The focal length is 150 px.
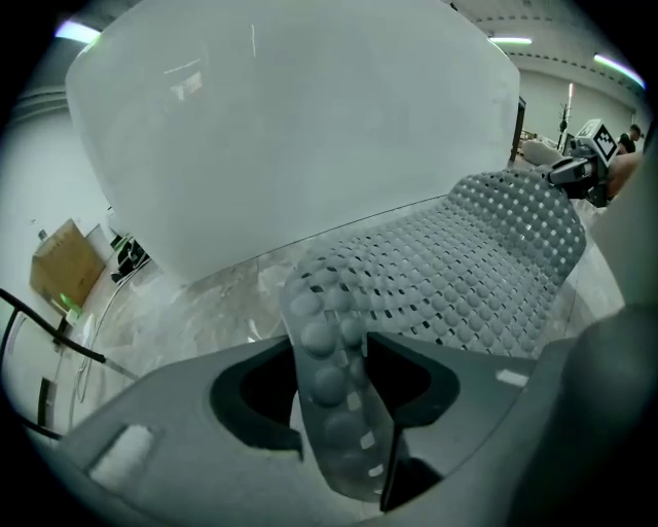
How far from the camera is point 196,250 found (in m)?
0.25

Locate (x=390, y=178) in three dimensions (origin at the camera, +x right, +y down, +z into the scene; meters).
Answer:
(0.129, -0.184, 0.310)

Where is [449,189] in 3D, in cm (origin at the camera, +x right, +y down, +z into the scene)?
(37.1, -22.6, 39.6)

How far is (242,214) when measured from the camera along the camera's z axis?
251 mm

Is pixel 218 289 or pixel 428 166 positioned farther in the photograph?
pixel 428 166

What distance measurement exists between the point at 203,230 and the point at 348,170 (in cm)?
29.2

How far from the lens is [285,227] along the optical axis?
30.0cm

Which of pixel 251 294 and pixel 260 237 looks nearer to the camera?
pixel 251 294

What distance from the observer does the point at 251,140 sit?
0.602ft

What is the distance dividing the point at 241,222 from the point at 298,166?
0.473ft

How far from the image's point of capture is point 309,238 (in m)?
0.33

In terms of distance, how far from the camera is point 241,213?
9.81 inches

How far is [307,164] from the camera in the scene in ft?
0.78

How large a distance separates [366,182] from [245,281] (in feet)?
1.02

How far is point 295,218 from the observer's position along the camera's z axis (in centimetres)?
29.6

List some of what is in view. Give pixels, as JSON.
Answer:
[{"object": "bath mat", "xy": [483, 269]}]

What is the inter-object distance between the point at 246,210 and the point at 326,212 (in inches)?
6.06

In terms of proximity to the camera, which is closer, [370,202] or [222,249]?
[222,249]
